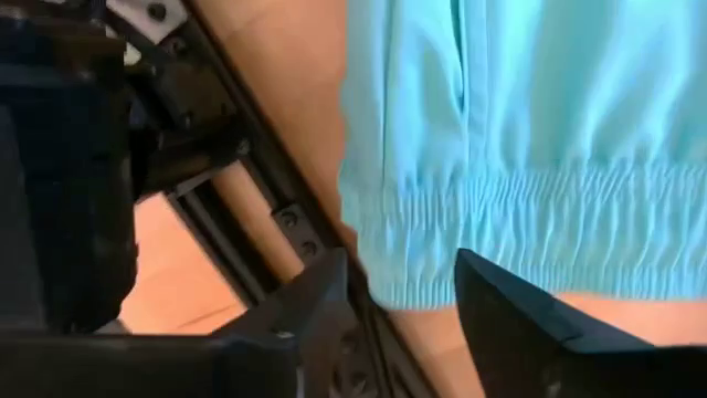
The actual distance between the point at x=273, y=322 and the elastic waistband located at x=519, y=239 is close to 18 cm.
The actual distance between the point at x=443, y=140 and the point at x=615, y=111 is close to 9 cm.
A straight line from the point at x=672, y=278 to the point at x=508, y=301 would be 20 cm long.
The camera's distance to the elastic waistband located at x=519, y=239 comes out to 21 cm.
The point at x=516, y=299 sits 7 cm from the camera.
In terms of distance to the camera, between the point at x=273, y=322 and the point at x=615, y=111 the larger belongs to the point at x=615, y=111.
